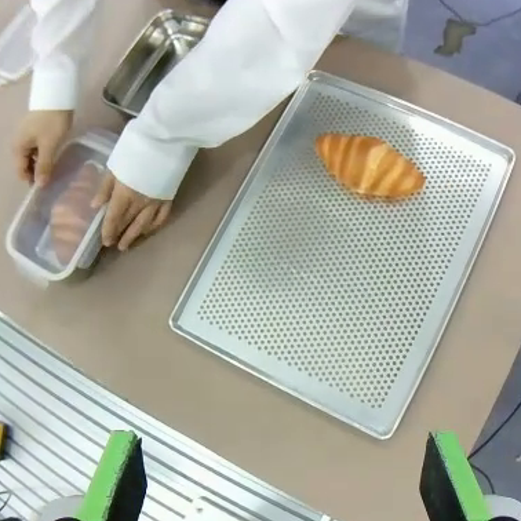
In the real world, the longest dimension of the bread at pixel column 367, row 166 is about 0.144 m.
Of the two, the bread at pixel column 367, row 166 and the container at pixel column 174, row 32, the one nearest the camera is the bread.
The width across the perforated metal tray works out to 0.309 m.
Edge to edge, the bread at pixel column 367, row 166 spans 0.070 m.
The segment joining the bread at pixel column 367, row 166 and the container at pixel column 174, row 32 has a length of 0.392 m.
